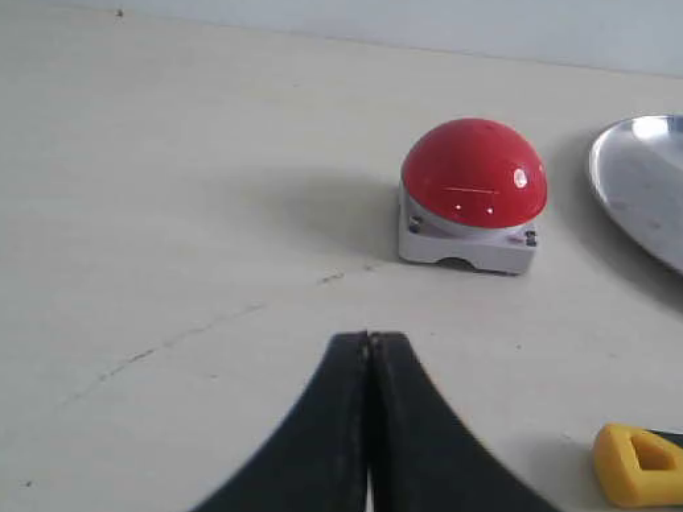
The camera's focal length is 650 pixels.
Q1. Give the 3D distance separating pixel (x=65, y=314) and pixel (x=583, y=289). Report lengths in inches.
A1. 11.7 in

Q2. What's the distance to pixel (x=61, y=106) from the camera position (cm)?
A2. 51.9 cm

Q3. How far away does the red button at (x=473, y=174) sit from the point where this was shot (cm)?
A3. 37.5 cm

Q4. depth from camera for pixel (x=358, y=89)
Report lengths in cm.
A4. 58.5 cm

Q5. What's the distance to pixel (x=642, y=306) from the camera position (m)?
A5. 0.391 m

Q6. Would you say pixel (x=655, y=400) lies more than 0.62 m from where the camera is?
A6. No

